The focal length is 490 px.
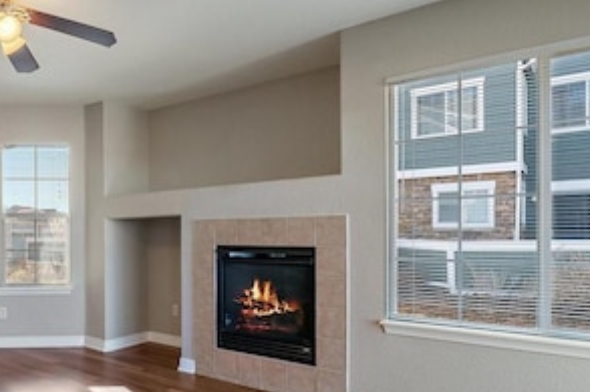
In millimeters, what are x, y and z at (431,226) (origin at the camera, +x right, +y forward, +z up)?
(787, 3391, -210)

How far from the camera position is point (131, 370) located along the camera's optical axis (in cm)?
404

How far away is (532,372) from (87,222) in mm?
4047

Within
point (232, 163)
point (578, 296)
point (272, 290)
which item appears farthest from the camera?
point (232, 163)

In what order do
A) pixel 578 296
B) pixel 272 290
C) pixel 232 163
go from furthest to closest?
pixel 232 163 → pixel 272 290 → pixel 578 296

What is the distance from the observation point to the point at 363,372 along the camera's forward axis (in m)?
3.45

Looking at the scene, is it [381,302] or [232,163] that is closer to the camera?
[381,302]

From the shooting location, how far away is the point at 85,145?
501cm

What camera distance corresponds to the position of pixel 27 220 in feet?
15.6

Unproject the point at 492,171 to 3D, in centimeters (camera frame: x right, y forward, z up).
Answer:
(107, 328, 12)

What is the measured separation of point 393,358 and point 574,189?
138 centimetres

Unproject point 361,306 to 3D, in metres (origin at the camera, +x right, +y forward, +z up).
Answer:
(0.40, 3.50, -0.77)

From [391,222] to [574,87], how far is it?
1.17 m

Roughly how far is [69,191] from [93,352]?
1.75 metres

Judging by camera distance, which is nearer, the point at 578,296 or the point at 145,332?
the point at 578,296

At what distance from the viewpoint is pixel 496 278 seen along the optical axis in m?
3.23

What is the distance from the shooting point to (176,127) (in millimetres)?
5324

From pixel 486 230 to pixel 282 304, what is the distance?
146cm

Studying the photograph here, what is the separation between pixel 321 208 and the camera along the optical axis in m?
3.71

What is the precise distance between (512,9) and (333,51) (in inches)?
48.5

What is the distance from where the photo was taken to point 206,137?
16.9ft

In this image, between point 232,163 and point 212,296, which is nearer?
point 212,296

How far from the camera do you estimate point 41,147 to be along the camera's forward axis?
4.88 meters
